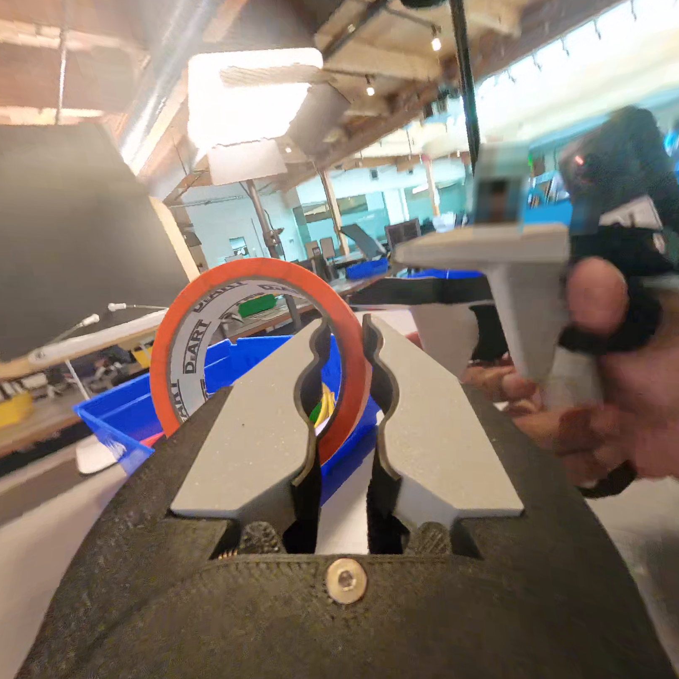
What's the range from the camera to the surface at (46, 66)?
[a] 342 cm
[b] 527 cm
a
What's the distance to the surface at (449, 253) from the camera position?
[a] 12 cm
[b] 8 cm
a
Depth of the surface at (625, 102) from the viewer?
[a] 799 cm
[b] 422 cm
b
what depth is the surface at (222, 432) at
[a] 8 cm
[b] 14 cm
a
Say which is nearer to the lens: the surface at (116, 483) or the surface at (590, 308).
[a] the surface at (590, 308)
[b] the surface at (116, 483)
a
Could you estimate how far the surface at (490, 76) is from the camera?
[a] 507 cm
[b] 1652 cm
[c] 915 cm
[d] 2981 cm
a
Estimate, in the real 3D scene, the distance from the surface at (116, 483) to the surface at (46, 66).
[a] 482 cm
[b] 100 cm
[c] 219 cm
a
